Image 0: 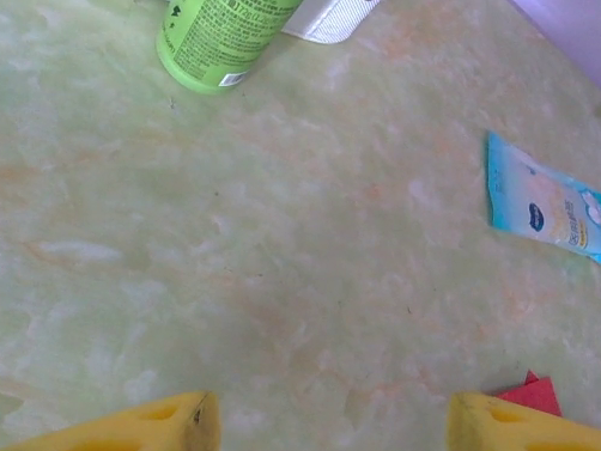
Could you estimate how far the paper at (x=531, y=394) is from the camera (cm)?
It's roughly 32.3 cm from the lens.
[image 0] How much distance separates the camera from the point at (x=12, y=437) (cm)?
Looks like 17.1 cm.
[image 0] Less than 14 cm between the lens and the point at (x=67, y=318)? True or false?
false
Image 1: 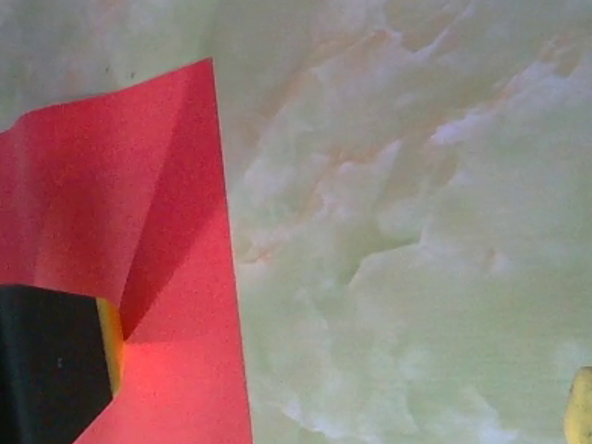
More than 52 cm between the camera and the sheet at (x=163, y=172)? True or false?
false
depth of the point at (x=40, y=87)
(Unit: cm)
I'd estimate 27.0 cm.
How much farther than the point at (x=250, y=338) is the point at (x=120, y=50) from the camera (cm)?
3.1 cm behind.
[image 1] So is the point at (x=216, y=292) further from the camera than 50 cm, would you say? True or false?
false
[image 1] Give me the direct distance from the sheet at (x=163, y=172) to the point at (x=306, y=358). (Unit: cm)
I get 8.8 cm.
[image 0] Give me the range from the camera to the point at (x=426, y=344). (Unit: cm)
28.8 cm, roughly.
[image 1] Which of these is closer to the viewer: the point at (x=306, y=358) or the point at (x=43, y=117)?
The point at (x=306, y=358) is closest.
